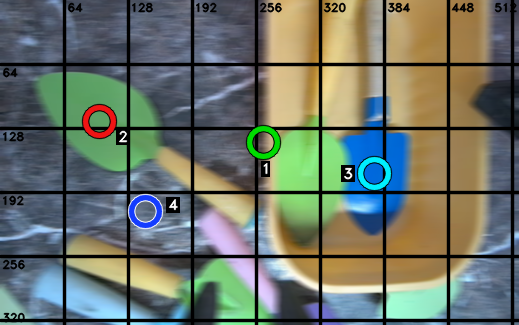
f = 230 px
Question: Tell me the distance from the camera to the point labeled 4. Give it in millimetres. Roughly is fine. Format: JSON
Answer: {"result_mm": 210}

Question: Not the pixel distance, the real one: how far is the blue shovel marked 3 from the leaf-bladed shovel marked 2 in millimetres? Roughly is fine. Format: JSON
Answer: {"result_mm": 258}

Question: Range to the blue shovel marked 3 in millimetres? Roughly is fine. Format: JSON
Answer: {"result_mm": 224}

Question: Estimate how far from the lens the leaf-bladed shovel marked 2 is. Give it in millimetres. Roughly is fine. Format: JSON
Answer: {"result_mm": 194}

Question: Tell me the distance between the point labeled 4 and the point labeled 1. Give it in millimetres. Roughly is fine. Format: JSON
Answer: {"result_mm": 129}

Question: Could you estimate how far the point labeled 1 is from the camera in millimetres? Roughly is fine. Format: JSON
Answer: {"result_mm": 224}

